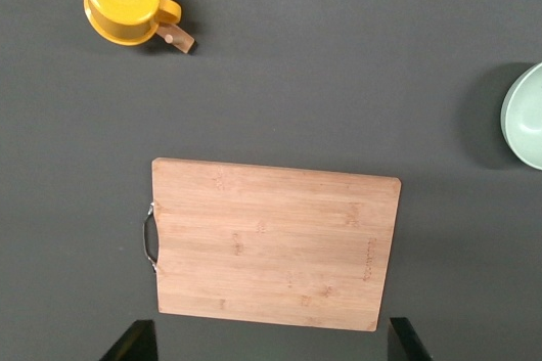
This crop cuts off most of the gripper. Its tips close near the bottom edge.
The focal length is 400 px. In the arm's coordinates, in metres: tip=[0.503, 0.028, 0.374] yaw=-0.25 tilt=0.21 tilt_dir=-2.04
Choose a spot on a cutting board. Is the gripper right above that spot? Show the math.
Cutting board: pixel (269, 245)
Going straight down, the gripper lands at: (303, 158)
Gap right in the picture ≈ -0.048 m
Gap up in the picture ≈ -0.122 m
Picture right, in the arm's axes = (cos(yaw), sin(yaw)) = (cos(-0.25), sin(-0.25)) = (0.969, -0.247)
Picture up, in the arm's axes = (-sin(yaw), cos(yaw)) = (0.247, 0.969)
Move = gap right × picture right + gap up × picture up = -0.048 × (0.969, -0.247) + (-0.122) × (0.247, 0.969) = (-0.077, -0.106) m
New position = tip + move = (0.503, 0.028) + (-0.077, -0.106) = (0.426, -0.078) m
Length of the move = √((-0.077)² + (-0.106)²) = 0.131 m
Lined up (within 0.02 m)? 0.131 ≥ 0.02, so no
